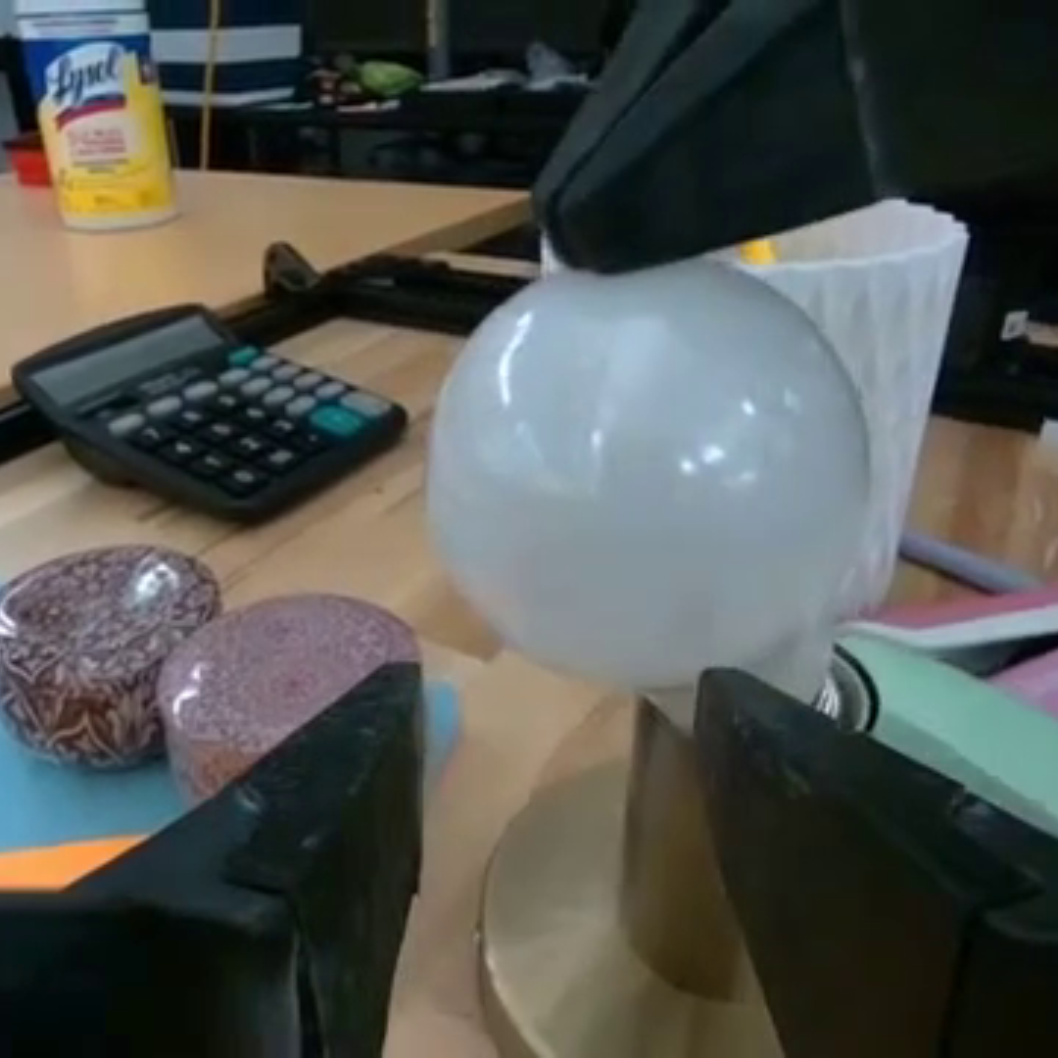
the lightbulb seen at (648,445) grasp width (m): 0.052
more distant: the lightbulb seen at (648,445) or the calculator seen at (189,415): calculator
